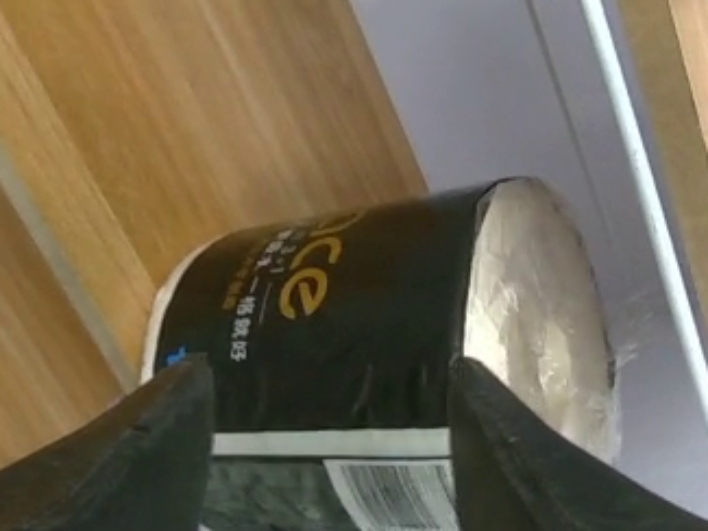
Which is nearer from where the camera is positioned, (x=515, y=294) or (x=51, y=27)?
(x=515, y=294)

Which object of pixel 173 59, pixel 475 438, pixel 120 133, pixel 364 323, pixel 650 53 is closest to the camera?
pixel 475 438

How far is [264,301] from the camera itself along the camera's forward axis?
225 millimetres

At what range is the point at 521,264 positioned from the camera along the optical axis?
215 millimetres

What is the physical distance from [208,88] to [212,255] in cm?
6.8

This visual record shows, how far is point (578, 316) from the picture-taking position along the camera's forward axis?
0.780 feet

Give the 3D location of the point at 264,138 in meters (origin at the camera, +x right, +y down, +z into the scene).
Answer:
(-0.032, -0.046, 0.310)

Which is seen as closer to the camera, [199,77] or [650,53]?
[650,53]

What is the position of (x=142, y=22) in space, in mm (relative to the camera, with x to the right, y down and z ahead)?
(-67, -77, 271)

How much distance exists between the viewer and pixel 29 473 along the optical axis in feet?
0.301

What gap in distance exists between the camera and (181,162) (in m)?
0.275

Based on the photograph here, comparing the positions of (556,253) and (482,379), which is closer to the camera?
(482,379)

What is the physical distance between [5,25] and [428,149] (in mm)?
313

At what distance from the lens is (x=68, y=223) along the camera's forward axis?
0.778 feet

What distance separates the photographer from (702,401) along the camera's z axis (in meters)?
0.176

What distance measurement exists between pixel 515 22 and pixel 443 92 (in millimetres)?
57

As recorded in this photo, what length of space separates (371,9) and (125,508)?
1.581 ft

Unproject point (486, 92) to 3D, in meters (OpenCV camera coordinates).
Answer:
(0.075, -0.098, 0.487)

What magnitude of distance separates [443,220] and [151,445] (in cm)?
11.9

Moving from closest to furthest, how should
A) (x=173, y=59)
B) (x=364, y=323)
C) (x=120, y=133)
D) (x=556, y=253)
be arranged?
1. (x=364, y=323)
2. (x=556, y=253)
3. (x=120, y=133)
4. (x=173, y=59)

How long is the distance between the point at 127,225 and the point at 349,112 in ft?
0.436

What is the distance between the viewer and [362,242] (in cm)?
21.9

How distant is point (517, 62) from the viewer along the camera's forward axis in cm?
47.6
